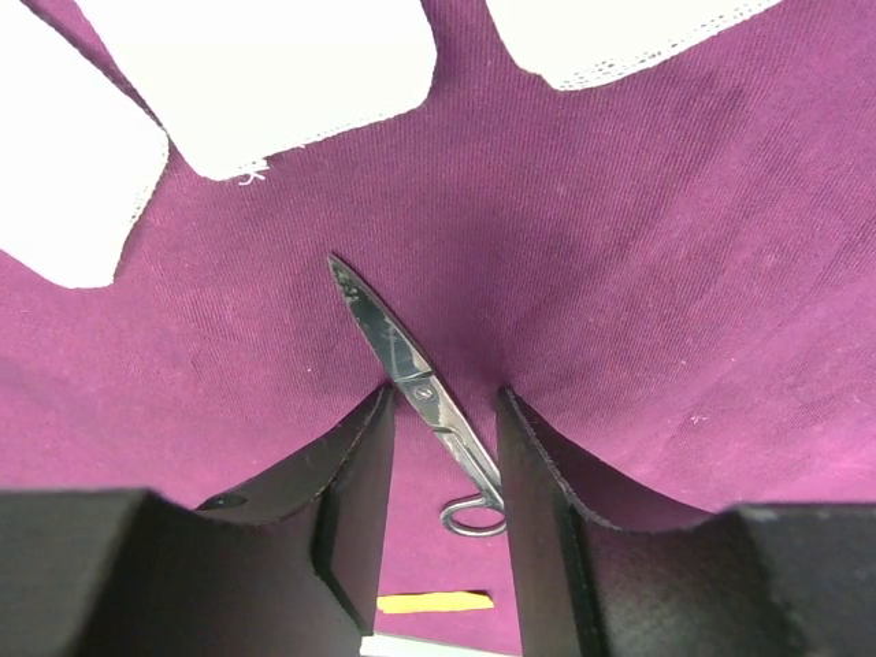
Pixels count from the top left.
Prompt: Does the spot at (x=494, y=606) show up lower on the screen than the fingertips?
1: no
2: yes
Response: 2

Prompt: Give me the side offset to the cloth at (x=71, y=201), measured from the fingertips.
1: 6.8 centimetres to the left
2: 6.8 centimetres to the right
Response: 1

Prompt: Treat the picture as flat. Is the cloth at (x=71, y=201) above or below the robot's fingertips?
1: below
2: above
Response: 2

